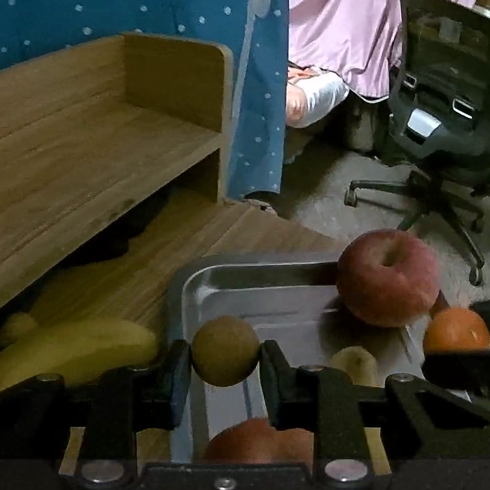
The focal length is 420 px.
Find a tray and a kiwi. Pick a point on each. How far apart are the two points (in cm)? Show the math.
Tray: at (286, 295), depth ≈ 28.5 cm
Kiwi: at (225, 343), depth ≈ 14.0 cm
Gap across the image ≈ 4.3 cm
Depth gap = 28.5 − 14.0 = 14.5 cm
Distance = √(gap across the image² + depth gap²) = √(4.3² + 14.5²) = 15.1 cm
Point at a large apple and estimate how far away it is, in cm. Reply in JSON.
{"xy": [388, 273], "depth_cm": 23.6}
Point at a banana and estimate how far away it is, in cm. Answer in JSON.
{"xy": [80, 350], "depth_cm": 20.9}
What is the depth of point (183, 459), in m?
0.181
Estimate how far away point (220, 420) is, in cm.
21.3
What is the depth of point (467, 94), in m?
1.072
